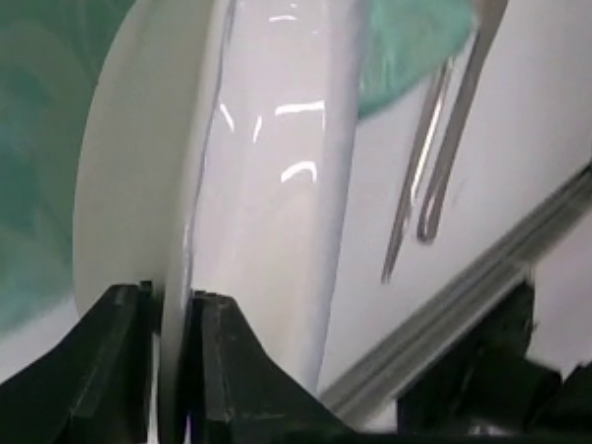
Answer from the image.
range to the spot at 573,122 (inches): 27
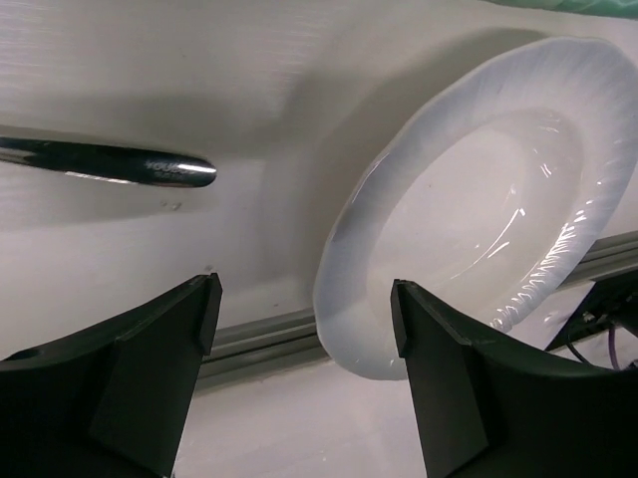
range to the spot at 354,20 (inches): 6
